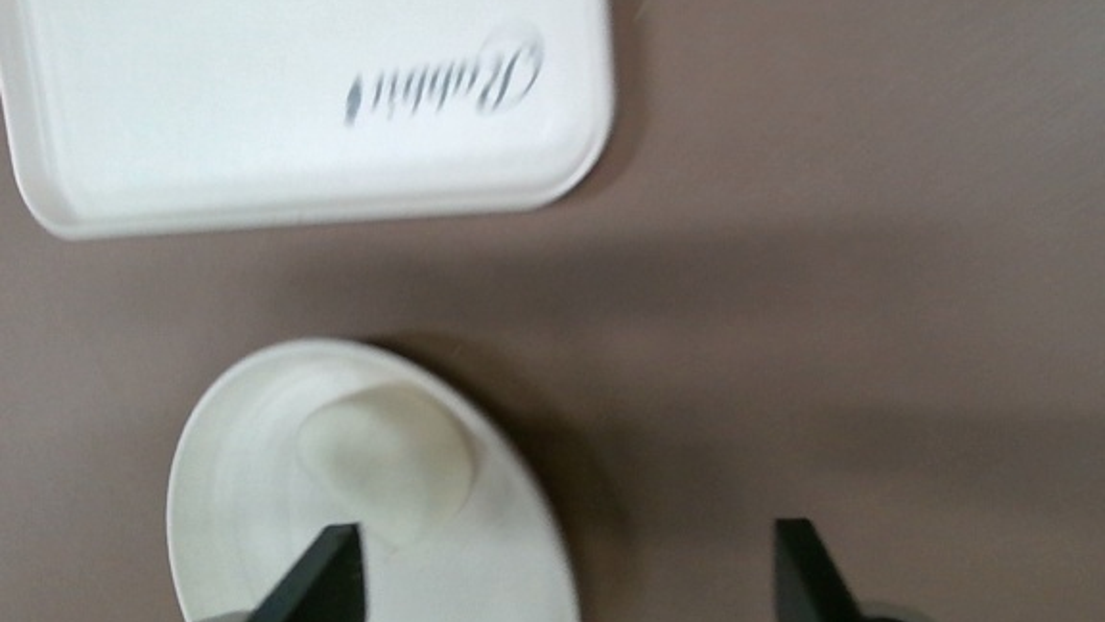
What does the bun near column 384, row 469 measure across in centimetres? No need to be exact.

Roughly 6 cm

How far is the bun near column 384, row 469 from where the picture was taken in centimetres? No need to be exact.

Roughly 30 cm

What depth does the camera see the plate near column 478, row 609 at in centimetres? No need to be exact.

Roughly 30 cm

